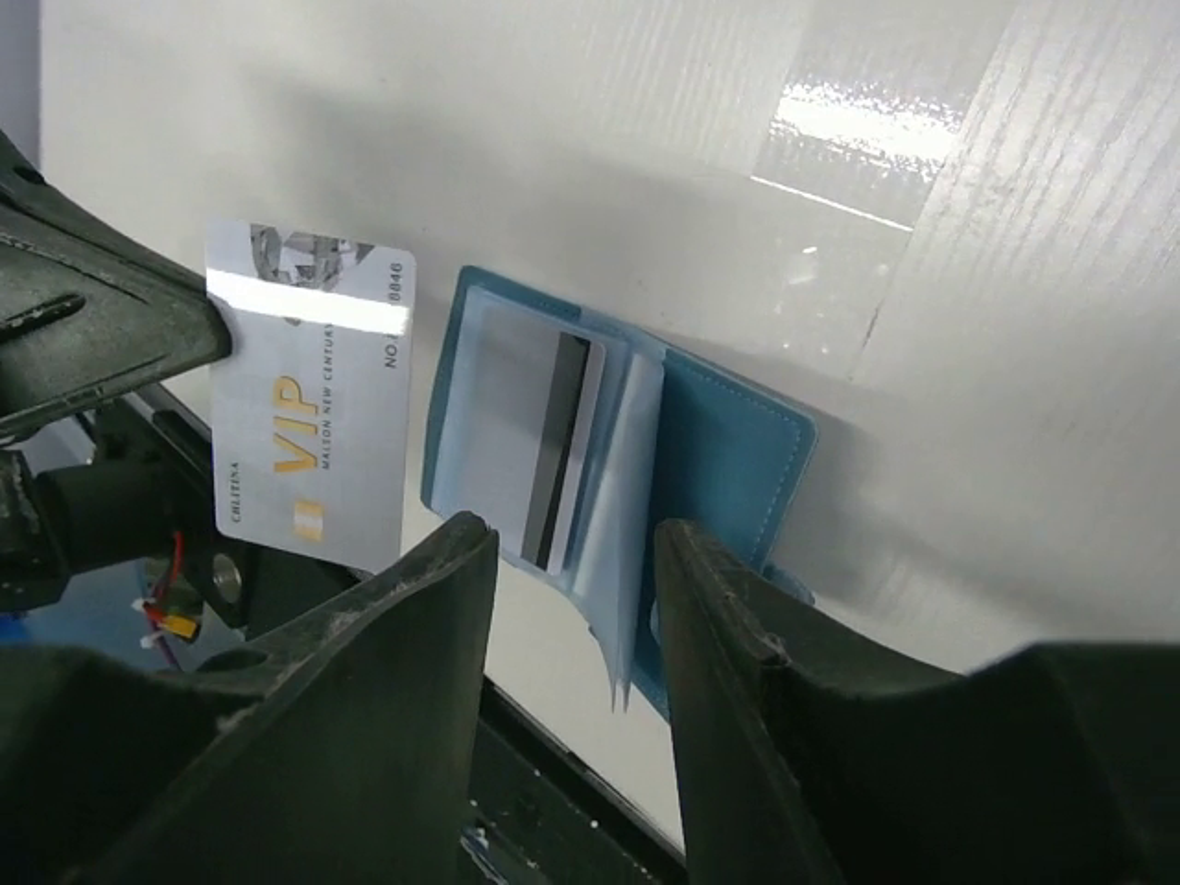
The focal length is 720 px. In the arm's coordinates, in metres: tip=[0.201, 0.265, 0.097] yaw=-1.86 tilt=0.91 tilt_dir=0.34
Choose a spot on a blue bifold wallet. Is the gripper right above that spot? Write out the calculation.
Blue bifold wallet: at (729, 434)
Where the gripper would land: (746, 471)
Offset right in the picture ≈ -0.005 m
Offset up in the picture ≈ 0.011 m
Picture right, in the arm's axes = (cos(yaw), sin(yaw)) = (cos(-1.86), sin(-1.86)) = (-0.285, -0.958)
Picture up, in the arm's axes = (-sin(yaw), cos(yaw)) = (0.958, -0.285)
Move = offset right * picture right + offset up * picture up = -0.005 * (-0.285, -0.958) + 0.011 * (0.958, -0.285) = (0.012, 0.002) m
New position = tip + move = (0.201, 0.265) + (0.012, 0.002) = (0.213, 0.267) m
Length of the move = sqrt(0.012^2 + 0.002^2) = 0.012 m
Lined up (within 0.02 m)? 0.012 < 0.02, so yes
